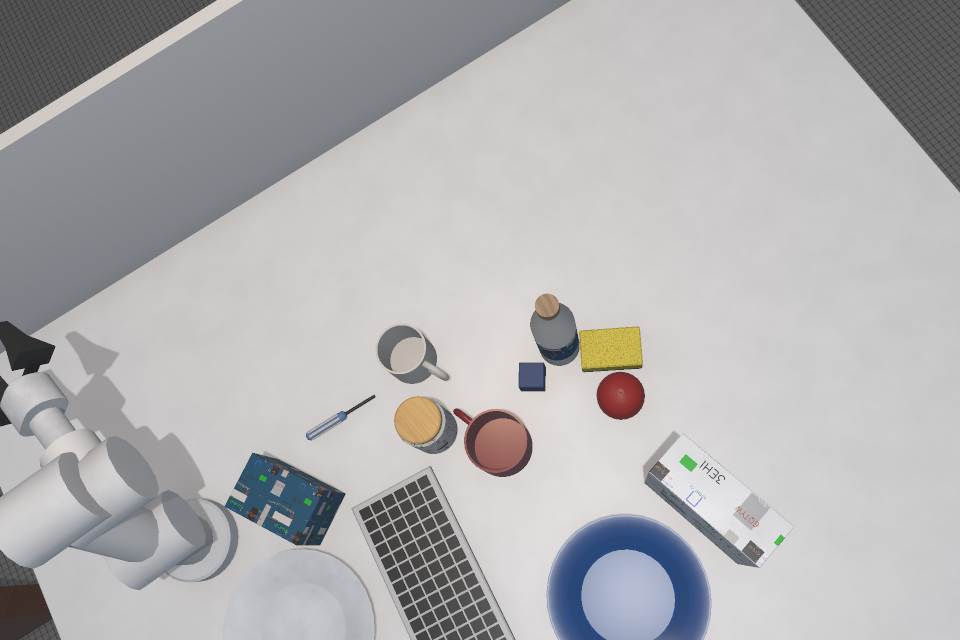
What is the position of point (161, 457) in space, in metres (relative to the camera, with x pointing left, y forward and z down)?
(0.491, 1.348, 0.212)

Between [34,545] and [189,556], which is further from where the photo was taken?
[189,556]

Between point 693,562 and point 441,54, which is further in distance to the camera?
point 441,54

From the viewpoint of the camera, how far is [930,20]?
2097 mm

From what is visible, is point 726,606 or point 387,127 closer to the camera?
point 726,606

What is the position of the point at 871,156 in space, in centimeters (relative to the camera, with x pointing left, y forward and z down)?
(-57.9, 129.4, -24.2)

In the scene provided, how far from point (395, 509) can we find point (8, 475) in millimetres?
635

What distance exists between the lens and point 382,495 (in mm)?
1267

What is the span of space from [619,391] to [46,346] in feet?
2.420

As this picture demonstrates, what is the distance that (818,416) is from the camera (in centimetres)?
121.5

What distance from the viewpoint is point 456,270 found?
135.0 cm

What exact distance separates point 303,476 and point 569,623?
42.0 cm

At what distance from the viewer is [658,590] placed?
118.8cm

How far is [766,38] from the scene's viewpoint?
1.366 metres

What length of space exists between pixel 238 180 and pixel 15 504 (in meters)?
0.604

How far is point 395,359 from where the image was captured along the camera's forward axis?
4.348 feet

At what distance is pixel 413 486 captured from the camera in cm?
126.0
